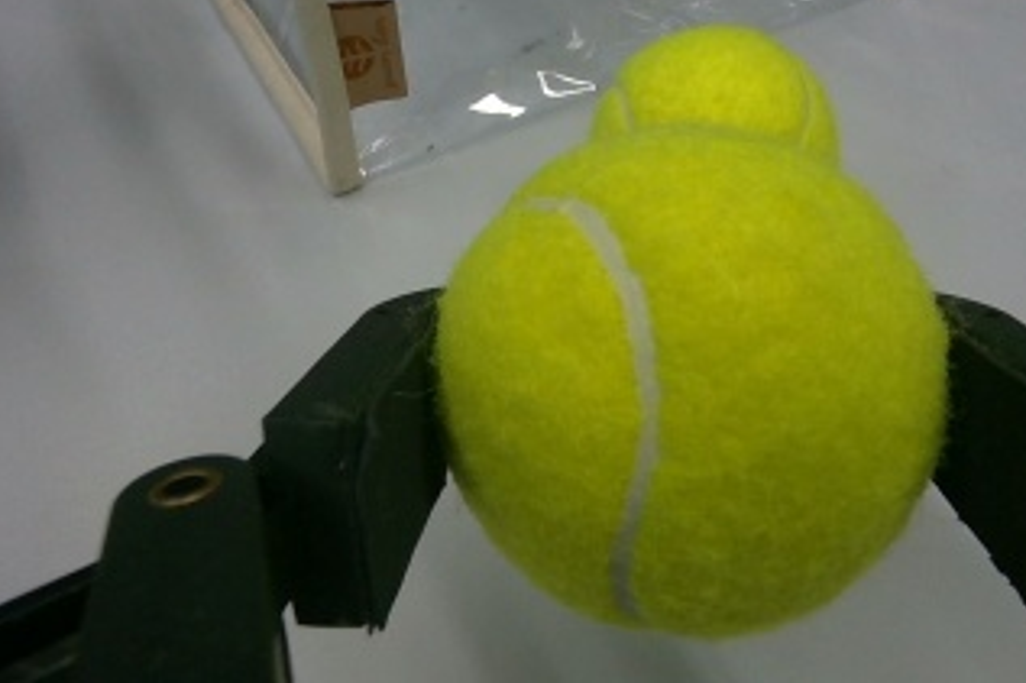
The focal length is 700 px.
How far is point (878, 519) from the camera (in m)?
0.063
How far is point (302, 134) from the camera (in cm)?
22.9
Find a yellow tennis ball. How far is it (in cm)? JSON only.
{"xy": [691, 344], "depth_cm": 5.6}
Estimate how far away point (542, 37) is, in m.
0.271
